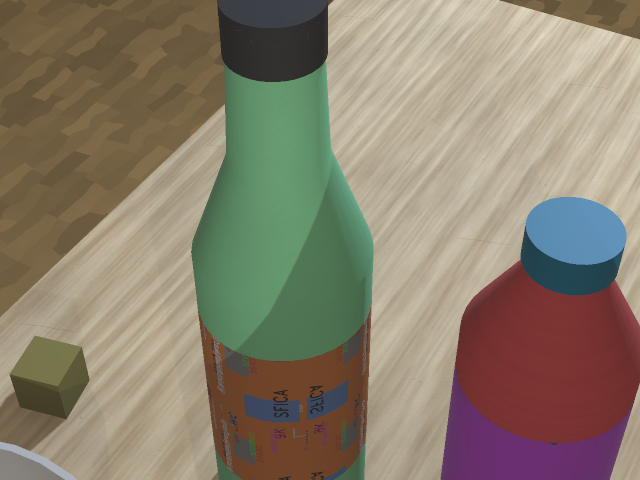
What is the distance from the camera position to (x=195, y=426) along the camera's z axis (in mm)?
473

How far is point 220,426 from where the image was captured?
39.5 cm

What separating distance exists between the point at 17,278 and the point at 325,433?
1.252 meters

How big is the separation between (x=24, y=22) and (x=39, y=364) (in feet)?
5.586

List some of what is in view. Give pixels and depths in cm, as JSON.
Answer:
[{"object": "cube", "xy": [50, 377], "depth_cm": 46.4}]

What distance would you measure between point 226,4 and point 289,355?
0.117 meters

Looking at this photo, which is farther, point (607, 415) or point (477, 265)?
point (477, 265)

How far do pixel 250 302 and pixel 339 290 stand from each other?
28 mm

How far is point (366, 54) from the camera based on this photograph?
2.232ft

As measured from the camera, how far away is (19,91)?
1887 mm

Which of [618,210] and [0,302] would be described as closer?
[618,210]

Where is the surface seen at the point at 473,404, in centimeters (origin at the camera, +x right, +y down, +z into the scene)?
(5.1, 5.5, 35.9)

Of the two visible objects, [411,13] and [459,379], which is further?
[411,13]

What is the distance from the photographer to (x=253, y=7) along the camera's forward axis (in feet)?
0.946

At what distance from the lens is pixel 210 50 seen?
77.80 inches

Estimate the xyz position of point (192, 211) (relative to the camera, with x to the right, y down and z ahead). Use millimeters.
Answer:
(-68, -15, 575)

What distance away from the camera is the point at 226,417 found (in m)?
0.385

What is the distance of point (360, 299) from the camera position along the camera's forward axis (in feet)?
1.151
